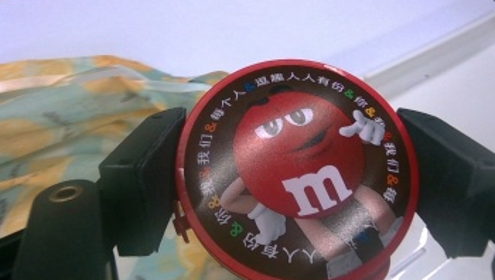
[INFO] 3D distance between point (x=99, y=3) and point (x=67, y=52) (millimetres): 67
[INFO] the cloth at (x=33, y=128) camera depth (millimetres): 197
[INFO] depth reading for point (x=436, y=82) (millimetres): 291
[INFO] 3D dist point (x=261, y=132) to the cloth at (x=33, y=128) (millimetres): 175
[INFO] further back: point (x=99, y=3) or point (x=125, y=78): point (x=99, y=3)
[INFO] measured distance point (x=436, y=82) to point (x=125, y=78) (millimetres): 282
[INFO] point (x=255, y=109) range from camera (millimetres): 88
